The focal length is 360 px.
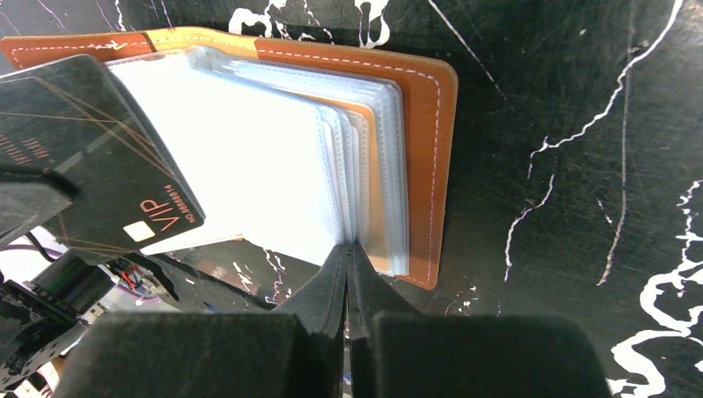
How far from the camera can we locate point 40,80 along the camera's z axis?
111mm

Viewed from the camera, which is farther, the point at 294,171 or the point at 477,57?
the point at 294,171

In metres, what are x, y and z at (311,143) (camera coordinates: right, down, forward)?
(-0.012, -0.017, 0.105)

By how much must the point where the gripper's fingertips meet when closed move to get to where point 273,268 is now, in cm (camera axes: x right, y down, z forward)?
(-4.7, 2.2, 7.6)

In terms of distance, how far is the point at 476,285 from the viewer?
14.6cm

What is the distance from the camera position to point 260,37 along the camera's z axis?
0.332 feet

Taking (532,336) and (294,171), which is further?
(294,171)

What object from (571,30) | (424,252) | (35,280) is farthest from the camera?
(35,280)

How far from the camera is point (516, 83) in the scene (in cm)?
8.4

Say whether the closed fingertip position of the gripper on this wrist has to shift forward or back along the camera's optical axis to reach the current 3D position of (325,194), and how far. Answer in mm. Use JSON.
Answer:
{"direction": "back", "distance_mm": 29}

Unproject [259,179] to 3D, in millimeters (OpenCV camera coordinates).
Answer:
(-33, -8, 130)

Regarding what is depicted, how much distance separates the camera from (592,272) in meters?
0.114

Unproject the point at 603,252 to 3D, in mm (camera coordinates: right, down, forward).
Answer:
(76, 15, 107)

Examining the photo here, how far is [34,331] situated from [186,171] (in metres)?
0.316

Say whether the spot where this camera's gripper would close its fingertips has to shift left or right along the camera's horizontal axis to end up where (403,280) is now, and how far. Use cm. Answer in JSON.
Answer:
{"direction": "right", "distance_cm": 2.6}

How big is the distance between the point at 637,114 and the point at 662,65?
0.44 inches

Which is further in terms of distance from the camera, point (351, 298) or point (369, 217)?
point (369, 217)

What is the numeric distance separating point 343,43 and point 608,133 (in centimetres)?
6.9

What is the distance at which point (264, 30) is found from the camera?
0.344ft

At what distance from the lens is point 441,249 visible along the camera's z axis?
5.49 inches

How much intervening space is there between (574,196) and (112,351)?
0.107 m

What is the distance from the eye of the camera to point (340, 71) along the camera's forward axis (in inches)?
3.75

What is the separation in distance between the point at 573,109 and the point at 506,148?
0.061 ft

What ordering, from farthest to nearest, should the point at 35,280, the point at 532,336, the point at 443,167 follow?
the point at 35,280, the point at 443,167, the point at 532,336

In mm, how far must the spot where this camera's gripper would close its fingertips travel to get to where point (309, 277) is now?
70

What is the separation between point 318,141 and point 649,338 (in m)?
0.132

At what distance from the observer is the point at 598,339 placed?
0.445ft
